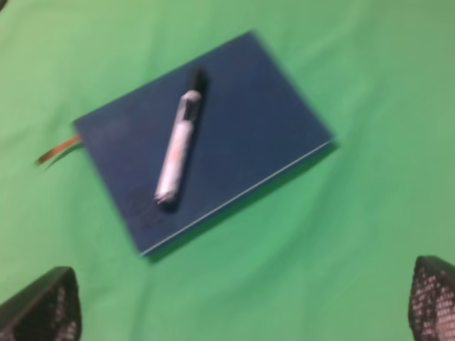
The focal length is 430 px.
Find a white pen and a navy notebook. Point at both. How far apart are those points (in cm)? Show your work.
White pen: pixel (168, 187), depth ≈ 38.7 cm
Navy notebook: pixel (258, 131), depth ≈ 42.7 cm
Offset across the image ≈ 10.0 cm
Depth offset = 42.7 − 38.7 = 4.0 cm
Total distance = √(offset across the image² + depth offset²) = √(10.0² + 4.0²) = 10.8 cm
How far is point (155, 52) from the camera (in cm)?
48.2
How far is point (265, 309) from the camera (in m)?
0.371
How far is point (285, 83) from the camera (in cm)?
44.8
